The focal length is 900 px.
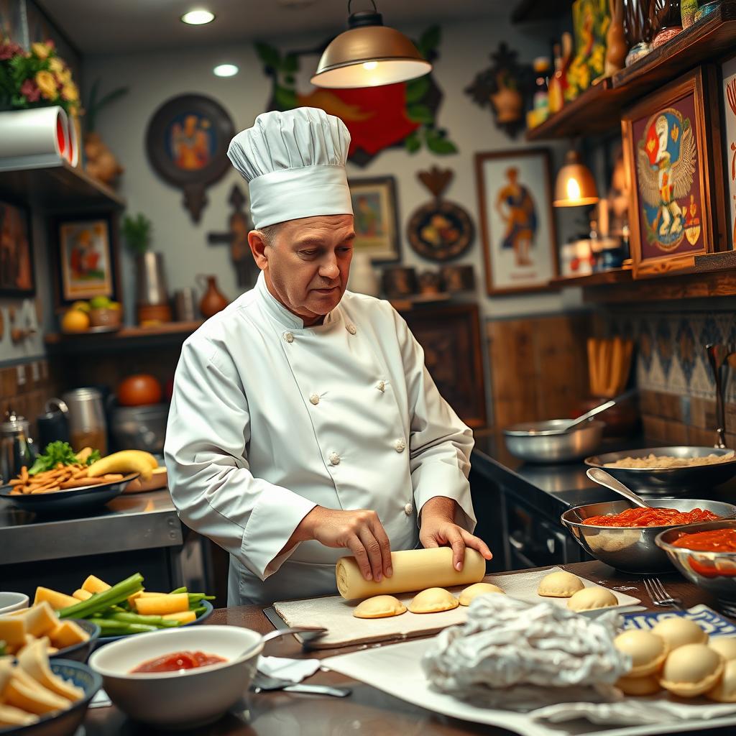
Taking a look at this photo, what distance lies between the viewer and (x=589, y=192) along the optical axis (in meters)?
3.79

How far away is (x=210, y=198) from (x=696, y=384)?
2.66 metres

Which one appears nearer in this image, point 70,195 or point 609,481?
point 609,481

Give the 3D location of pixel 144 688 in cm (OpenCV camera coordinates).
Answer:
(-27, 39, 109)

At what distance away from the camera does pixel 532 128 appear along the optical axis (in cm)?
374

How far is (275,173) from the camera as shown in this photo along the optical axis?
1.88m

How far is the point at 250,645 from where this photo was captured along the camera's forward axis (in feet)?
3.95

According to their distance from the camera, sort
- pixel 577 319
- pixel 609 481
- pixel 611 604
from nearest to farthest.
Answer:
pixel 611 604 < pixel 609 481 < pixel 577 319

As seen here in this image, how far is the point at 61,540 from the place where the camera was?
260cm

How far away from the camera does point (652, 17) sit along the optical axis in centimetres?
257

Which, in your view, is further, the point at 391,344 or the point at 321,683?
the point at 391,344

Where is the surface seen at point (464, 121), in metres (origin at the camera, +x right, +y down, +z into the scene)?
(0.51, -1.30, 4.75)

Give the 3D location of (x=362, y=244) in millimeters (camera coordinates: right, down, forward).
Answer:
(-28, -651, 4750)

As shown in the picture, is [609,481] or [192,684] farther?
[609,481]

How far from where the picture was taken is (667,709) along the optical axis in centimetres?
107

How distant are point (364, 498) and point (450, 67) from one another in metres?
3.40

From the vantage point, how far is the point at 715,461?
248 cm

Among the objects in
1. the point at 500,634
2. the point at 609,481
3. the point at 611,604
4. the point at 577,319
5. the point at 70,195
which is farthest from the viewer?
the point at 577,319

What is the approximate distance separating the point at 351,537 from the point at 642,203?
183 cm

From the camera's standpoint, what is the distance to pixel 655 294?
10.4 ft

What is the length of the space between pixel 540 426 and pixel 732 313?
0.90 m

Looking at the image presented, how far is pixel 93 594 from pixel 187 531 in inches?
54.2

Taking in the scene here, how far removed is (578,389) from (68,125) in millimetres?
2872
